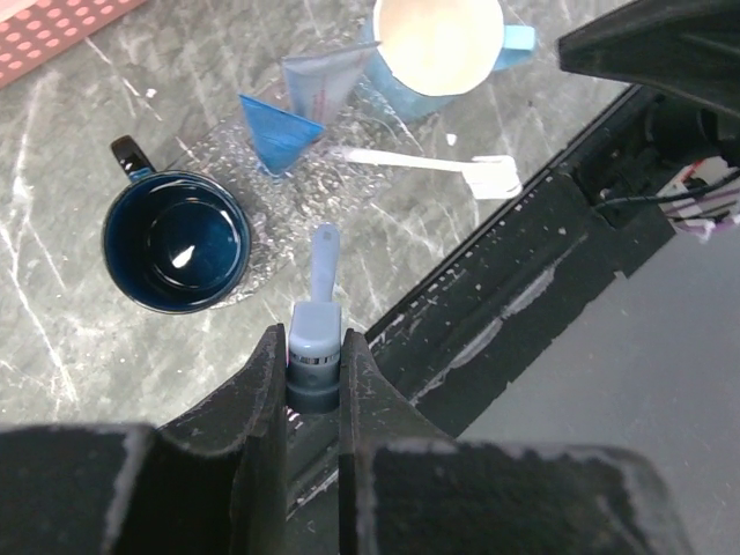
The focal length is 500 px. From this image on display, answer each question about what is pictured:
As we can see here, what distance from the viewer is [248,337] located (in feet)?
1.32

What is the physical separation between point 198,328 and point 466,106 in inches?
11.45

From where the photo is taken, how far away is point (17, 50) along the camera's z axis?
31.9 centimetres

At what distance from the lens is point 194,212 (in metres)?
0.37

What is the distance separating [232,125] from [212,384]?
208 mm

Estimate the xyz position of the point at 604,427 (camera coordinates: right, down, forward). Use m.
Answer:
(0.219, 0.141, 0.477)

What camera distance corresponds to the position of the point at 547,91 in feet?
1.46

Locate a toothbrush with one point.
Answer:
[323, 260]

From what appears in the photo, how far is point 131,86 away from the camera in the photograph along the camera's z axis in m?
0.37

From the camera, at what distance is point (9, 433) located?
3.3 cm

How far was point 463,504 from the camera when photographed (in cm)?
3.2

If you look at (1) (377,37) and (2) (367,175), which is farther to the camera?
(2) (367,175)

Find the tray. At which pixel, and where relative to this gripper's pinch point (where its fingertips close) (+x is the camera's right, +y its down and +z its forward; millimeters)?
[311,197], offset (-34, -84, 257)

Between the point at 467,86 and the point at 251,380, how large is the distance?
266 mm

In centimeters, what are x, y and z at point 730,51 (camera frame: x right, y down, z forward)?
(9.4, -5.9, 13.4)

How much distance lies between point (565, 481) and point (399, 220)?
15.58 inches

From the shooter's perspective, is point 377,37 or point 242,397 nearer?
point 242,397

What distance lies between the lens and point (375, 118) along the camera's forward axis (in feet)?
1.34

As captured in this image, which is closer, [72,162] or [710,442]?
[72,162]
